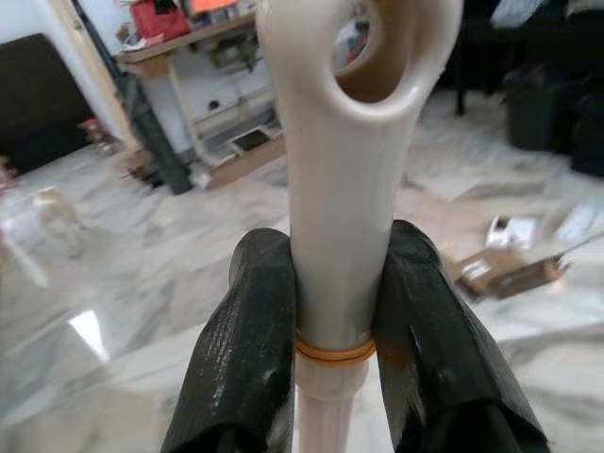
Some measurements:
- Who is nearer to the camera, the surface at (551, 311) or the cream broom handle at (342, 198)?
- The cream broom handle at (342, 198) is the nearer one.
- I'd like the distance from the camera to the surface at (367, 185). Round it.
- It's 7cm away.
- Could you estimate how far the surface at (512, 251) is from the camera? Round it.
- Close to 112cm.
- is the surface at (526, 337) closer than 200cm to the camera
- Yes.
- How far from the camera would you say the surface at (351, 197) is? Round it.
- It's 7cm away.
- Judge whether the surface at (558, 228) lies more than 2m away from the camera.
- No.
